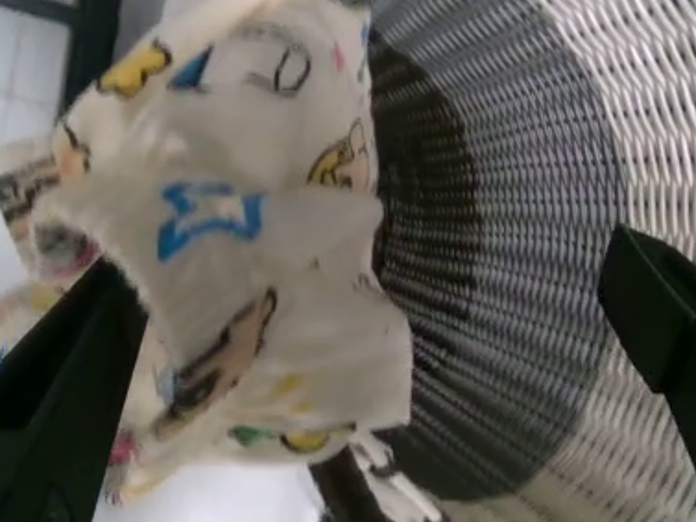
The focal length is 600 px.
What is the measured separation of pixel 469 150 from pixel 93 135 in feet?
1.454

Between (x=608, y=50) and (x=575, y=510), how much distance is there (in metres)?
0.324

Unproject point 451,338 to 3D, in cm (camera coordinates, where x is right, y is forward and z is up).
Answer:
(10.4, 60.8, -7.8)

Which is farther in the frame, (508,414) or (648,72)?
(508,414)

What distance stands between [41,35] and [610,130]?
485 mm

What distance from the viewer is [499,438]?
0.512 m

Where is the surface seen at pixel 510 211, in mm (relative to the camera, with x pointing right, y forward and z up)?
(149, 554, 46)

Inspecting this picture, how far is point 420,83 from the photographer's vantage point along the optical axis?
1.784 feet

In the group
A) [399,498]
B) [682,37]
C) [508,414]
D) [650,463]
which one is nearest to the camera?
[399,498]

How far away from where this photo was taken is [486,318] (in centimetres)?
58.6

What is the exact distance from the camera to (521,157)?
1.712 feet

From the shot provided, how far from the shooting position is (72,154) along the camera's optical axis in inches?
6.93

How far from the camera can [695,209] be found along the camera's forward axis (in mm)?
414

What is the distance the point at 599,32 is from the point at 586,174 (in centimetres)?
12.2

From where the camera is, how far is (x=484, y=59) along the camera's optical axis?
1.550 feet

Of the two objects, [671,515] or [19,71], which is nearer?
[671,515]

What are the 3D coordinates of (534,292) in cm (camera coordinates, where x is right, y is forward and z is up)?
(16.9, 54.5, -2.8)

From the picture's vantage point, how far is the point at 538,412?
1.673ft

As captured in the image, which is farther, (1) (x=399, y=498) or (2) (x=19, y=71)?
(2) (x=19, y=71)

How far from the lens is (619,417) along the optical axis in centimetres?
46.0

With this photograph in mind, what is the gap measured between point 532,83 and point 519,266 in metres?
0.172

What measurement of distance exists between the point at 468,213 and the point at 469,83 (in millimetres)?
135

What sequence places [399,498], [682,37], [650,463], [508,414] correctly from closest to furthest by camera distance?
[399,498] → [682,37] → [650,463] → [508,414]
